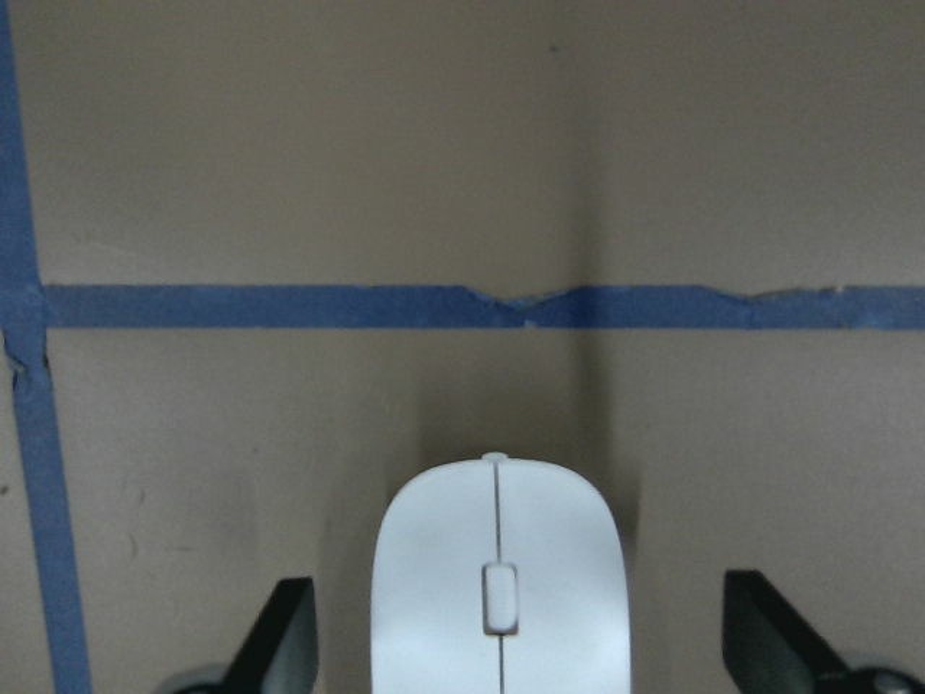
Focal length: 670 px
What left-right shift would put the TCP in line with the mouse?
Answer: Roughly 0.005 meters to the left for the mouse.
